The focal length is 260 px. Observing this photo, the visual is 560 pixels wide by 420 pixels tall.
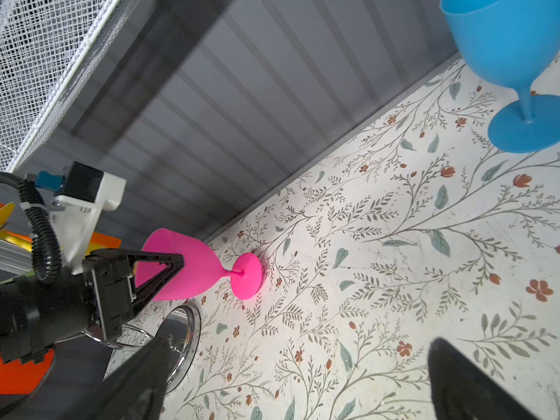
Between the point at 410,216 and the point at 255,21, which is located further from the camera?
the point at 255,21

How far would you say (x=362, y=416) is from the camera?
26.4 centimetres

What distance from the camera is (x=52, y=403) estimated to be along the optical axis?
66.2 cm

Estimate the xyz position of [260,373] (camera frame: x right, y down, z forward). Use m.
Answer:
(-0.026, 0.214, 0.377)

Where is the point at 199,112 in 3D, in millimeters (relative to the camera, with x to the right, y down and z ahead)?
(-144, -166, 480)

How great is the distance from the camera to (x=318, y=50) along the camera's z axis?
412 millimetres

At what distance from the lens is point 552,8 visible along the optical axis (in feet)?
0.541

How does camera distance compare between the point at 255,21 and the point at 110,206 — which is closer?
the point at 110,206

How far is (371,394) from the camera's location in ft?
0.875

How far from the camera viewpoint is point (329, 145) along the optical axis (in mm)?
540

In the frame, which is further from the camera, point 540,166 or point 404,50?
point 404,50

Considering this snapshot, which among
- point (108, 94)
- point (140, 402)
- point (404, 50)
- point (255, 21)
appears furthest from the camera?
point (108, 94)

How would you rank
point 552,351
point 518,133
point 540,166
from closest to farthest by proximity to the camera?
point 552,351, point 540,166, point 518,133

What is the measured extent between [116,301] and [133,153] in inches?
14.64

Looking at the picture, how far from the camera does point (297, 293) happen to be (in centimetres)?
39.7

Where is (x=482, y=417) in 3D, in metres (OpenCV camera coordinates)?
(0.053, 0.051, 0.067)

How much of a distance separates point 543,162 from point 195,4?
461mm

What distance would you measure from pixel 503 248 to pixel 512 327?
6.7 cm

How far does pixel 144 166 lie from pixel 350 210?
1.397 ft

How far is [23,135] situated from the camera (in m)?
0.357

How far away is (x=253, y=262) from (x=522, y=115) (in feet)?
1.365

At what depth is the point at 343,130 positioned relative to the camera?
0.516 m

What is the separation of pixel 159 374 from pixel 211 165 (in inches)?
19.97
